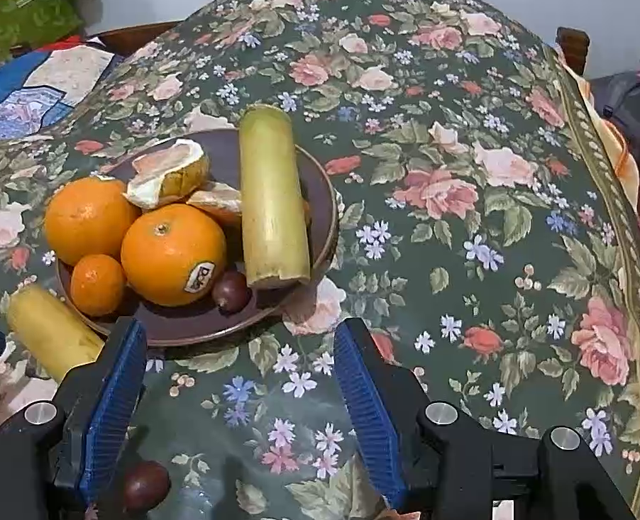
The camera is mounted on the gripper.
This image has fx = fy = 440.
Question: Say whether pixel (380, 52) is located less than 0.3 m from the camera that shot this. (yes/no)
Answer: No

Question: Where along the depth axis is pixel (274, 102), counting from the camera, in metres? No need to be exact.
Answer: 0.40 m

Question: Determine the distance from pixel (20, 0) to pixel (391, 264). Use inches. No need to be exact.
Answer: 64 in

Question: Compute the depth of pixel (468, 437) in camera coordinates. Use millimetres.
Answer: 76 mm

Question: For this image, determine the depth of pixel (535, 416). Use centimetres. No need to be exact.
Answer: 21 cm

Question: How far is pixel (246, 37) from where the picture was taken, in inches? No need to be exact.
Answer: 18 in

